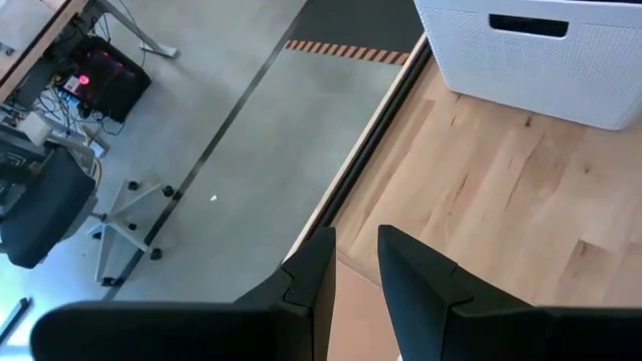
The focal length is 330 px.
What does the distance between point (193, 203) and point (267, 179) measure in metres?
0.541

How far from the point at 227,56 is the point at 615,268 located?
266.0cm

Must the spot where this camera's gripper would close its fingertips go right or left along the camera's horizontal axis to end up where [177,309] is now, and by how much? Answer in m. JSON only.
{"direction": "left", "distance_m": 0.026}

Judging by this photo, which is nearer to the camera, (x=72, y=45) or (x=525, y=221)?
(x=525, y=221)

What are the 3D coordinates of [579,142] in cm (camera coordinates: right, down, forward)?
(36.7, -5.8, 46.1)

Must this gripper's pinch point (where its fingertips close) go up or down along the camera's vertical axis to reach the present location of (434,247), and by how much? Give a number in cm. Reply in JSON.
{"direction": "down", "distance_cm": 7.6}

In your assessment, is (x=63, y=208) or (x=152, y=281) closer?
(x=63, y=208)

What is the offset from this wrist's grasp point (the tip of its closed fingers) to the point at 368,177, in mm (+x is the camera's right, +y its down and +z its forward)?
(70, -29, 473)

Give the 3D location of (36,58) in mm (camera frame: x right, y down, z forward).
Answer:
(-1930, -840, 2164)

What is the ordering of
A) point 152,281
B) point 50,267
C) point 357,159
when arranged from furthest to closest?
point 50,267 > point 152,281 > point 357,159

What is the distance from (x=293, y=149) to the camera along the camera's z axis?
71.93 inches

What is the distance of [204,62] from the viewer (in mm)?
2652

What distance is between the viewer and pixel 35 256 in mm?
1523

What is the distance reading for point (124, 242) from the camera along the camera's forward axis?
2.077 meters

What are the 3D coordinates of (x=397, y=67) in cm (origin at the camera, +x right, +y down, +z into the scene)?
(40.2, -62.7, 175.6)

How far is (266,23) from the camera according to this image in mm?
2504

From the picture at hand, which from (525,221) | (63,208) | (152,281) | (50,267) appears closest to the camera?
(525,221)

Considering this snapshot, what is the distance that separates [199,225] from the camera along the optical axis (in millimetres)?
1891

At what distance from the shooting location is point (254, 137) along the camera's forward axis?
201.5cm

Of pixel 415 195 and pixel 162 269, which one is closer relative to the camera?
pixel 415 195

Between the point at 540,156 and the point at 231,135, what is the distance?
190.0cm

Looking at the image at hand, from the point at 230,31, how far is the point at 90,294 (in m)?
2.185

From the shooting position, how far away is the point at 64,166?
1.650 meters

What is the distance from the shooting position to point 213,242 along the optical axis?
70.36 inches

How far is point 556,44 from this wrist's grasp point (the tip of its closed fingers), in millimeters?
416

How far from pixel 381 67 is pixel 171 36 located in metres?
2.320

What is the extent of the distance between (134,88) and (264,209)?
1.961m
